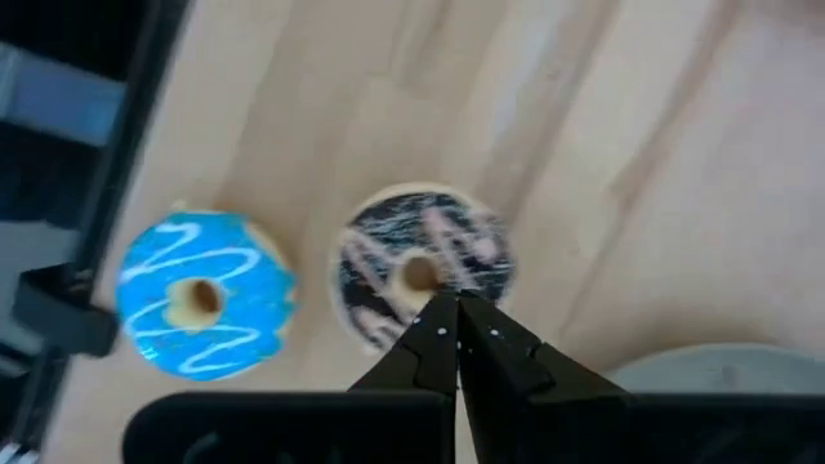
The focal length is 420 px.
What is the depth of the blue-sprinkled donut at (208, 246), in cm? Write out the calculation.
Real size ≈ 8.1 cm
Opposite edges: (116, 295), (291, 295)
Size in the image = 291 - 116 = 175 px
Distance from the camera = focal length · real size / size in the image = 420 · 8.1 / 175 = 19.4 cm
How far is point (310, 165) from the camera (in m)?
0.206
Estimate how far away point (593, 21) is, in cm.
18.8
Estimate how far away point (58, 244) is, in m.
0.222
